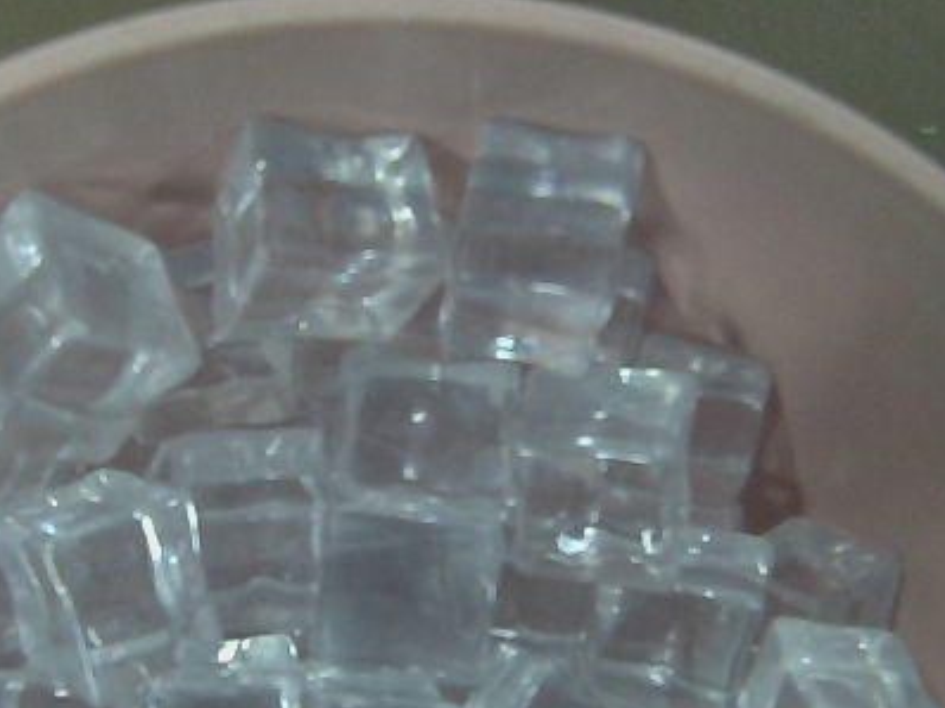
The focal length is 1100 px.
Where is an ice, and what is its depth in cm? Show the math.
Position in the image: (328, 224)
Edges: (214, 229), (440, 229)
Size in the image = 440 - 214 = 226 px
Actual size ~ 2.8 cm
Distance = focal length * actual size / size in the image = 1100 * 2.8 / 226 = 13.6 cm
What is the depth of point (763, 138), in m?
0.119
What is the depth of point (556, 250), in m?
0.136
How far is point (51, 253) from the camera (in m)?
0.126
